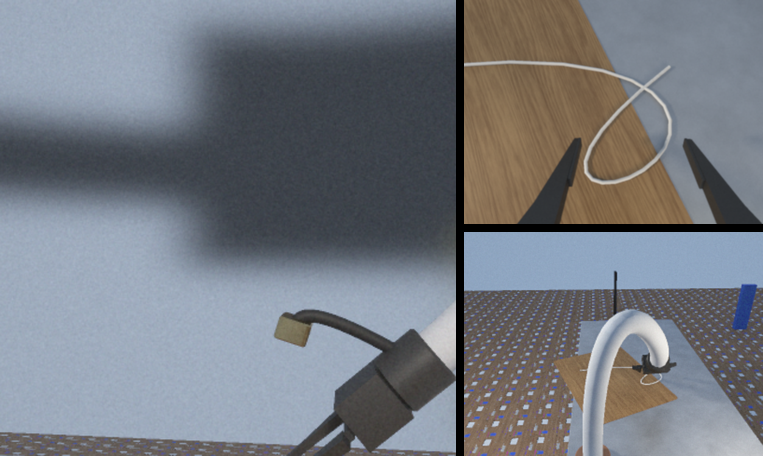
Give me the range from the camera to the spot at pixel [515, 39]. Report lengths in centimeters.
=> 22.3 centimetres.
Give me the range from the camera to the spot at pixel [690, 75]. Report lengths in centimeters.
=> 22.4 centimetres.
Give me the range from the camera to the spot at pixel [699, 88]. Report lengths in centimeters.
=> 22.0 centimetres.
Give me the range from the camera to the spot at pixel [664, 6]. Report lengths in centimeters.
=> 25.2 centimetres.
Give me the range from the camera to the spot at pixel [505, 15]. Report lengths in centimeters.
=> 23.1 centimetres.
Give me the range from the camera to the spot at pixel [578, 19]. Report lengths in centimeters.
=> 23.6 centimetres.
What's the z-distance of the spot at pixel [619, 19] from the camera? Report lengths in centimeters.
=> 24.1 centimetres.
